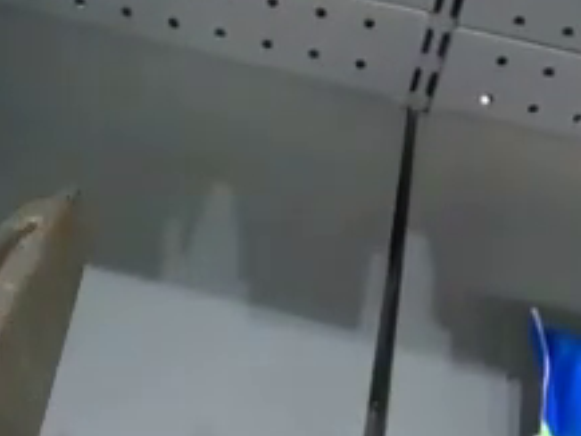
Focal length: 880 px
the spot at (153,193) vs the spot at (277,391) nearer - The spot at (277,391)
camera range to the spot at (231,81) - 18 inches
the spot at (68,151) camera depth - 16 inches
